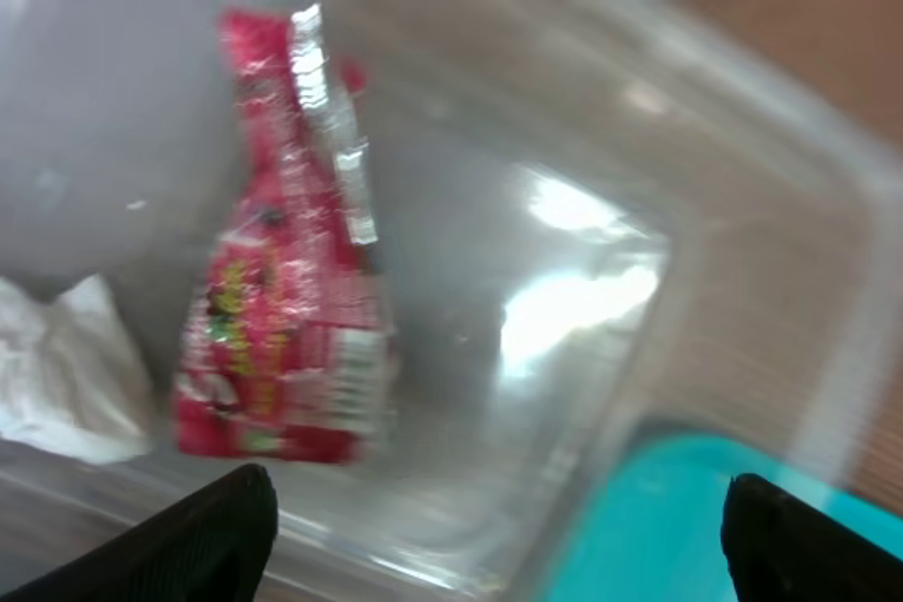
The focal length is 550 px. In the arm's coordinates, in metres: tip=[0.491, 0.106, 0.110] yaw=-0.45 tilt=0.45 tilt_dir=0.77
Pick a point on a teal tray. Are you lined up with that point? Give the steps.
Teal tray: pixel (642, 552)
Going straight down, the gripper lands at: (449, 381)
Error right in the image ≈ 0.080 m
Error up in the image ≈ -0.074 m
Image right, in the arm's axes = (cos(yaw), sin(yaw)) = (cos(-0.45), sin(-0.45)) = (0.900, -0.435)
Image up, in the arm's axes = (-sin(yaw), cos(yaw)) = (0.435, 0.900)
Move = error right · image right + error up · image up = 0.080 · (0.900, -0.435) + (-0.074) · (0.435, 0.900) = (0.040, -0.101) m
New position = tip + move = (0.491, 0.106) + (0.040, -0.101) = (0.531, 0.005) m
Distance to move = √(0.040² + (-0.101)²) = 0.109 m
Lined up (within 0.02 m)? 0.109 ≥ 0.02, so no
